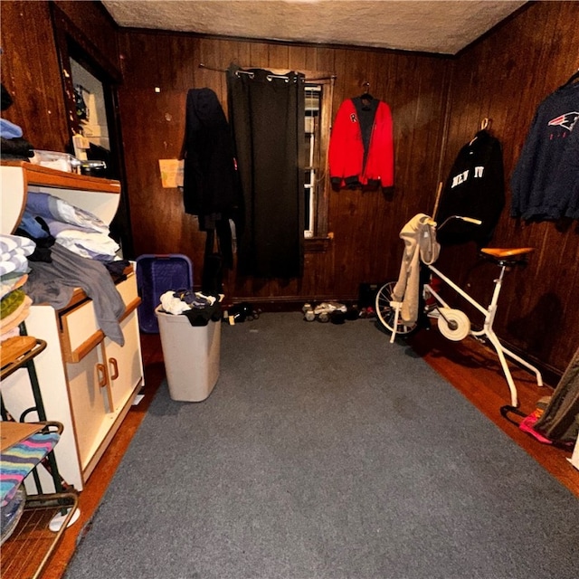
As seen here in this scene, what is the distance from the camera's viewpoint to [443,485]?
1.33m

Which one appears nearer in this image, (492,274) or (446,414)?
(446,414)

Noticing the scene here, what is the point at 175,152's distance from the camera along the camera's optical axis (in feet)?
9.21

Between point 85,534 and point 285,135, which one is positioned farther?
point 285,135

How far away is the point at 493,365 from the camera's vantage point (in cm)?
232

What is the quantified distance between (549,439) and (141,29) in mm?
3824

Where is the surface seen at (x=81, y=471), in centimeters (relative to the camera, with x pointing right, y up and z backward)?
(-80, -70, -124)

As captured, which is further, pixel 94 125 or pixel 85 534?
pixel 94 125

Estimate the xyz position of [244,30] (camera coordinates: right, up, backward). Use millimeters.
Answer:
(-354, 2048, -2541)

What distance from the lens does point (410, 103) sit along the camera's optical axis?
2.99 m

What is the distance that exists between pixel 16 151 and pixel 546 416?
2426mm

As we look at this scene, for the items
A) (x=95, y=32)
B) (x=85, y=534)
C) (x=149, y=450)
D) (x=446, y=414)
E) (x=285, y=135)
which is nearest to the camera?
(x=85, y=534)

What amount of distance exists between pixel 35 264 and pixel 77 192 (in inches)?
23.4

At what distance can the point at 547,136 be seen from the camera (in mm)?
1991

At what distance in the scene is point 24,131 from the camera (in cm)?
144

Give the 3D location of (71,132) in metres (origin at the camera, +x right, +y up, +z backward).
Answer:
(-1.22, 0.88, -1.80)

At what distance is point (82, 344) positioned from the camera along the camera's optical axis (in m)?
1.21

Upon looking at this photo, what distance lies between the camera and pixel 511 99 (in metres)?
2.35

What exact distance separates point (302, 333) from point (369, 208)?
1409 mm

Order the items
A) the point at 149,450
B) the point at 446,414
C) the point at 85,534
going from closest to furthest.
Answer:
the point at 85,534 → the point at 149,450 → the point at 446,414

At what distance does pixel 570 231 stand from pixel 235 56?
2.78 metres

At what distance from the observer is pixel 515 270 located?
2332 mm

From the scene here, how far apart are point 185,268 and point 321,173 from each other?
1.53 meters
